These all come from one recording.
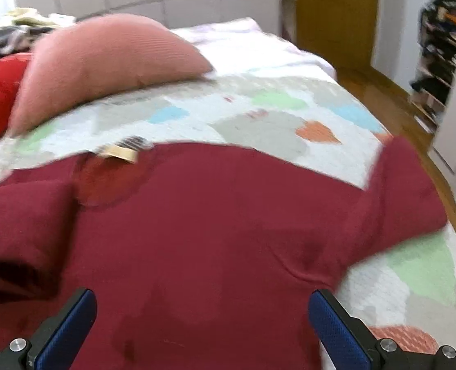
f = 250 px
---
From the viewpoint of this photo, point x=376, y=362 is 5.5 centimetres away.
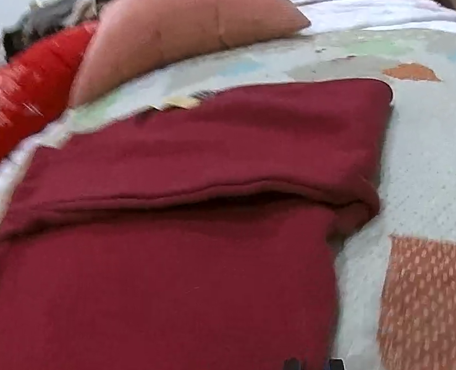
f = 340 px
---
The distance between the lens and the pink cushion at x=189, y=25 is 52.8 centimetres.
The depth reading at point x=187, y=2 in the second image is 52.2 centimetres.
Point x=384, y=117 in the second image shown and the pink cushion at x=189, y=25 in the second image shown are 41.2 centimetres apart.
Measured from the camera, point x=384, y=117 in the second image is 22.9 centimetres away.
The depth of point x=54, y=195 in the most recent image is 28.2 centimetres.
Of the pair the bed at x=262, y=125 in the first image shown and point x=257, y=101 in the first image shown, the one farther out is point x=257, y=101 in the first image shown.
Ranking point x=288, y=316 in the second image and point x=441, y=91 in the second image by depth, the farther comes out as point x=441, y=91 in the second image.
